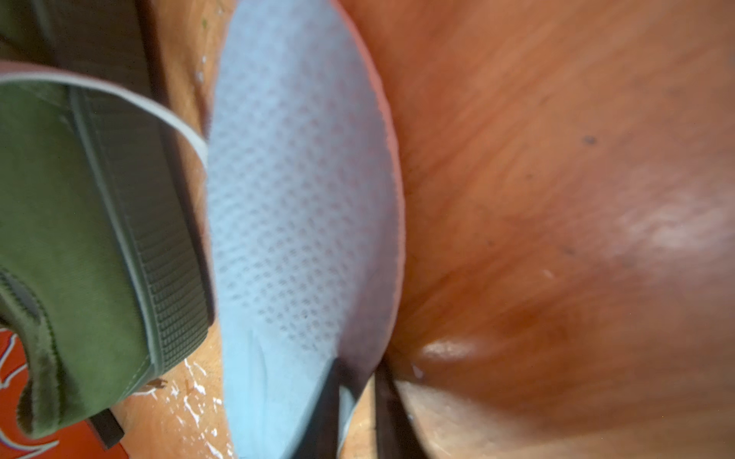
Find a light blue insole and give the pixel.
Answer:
[295,198]

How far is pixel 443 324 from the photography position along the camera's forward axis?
0.080 m

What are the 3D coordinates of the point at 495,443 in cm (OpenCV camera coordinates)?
(4.4, 6.7, 8.4)

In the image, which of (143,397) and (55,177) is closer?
(55,177)

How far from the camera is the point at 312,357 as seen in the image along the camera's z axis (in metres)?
0.101

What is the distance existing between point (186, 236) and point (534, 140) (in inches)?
5.87

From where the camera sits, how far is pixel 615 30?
1.79 inches

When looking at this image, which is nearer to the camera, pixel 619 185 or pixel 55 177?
pixel 619 185

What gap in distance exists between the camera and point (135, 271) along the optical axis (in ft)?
0.364

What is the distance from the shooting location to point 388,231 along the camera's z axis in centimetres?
7.4

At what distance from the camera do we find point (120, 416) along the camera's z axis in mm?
440

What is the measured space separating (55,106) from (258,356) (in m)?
0.119

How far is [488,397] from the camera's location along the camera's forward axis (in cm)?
8.0

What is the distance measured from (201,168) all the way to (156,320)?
0.068 meters

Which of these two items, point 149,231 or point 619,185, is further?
point 149,231

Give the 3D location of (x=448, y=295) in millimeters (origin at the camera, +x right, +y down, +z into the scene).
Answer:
(26, 20, 76)

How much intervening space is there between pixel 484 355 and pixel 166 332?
137 mm

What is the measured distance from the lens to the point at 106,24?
0.328ft
